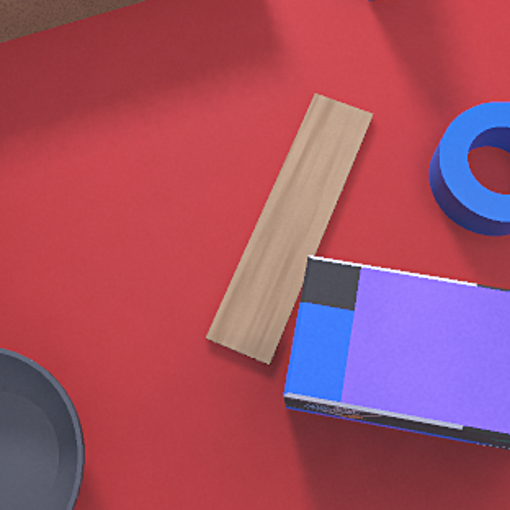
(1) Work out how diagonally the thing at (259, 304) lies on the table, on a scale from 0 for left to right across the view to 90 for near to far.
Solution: Approximately 67°.
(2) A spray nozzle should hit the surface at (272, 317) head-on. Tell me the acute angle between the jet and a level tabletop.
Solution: Approximately 90°.
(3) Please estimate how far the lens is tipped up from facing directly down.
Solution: Approximately 16°.
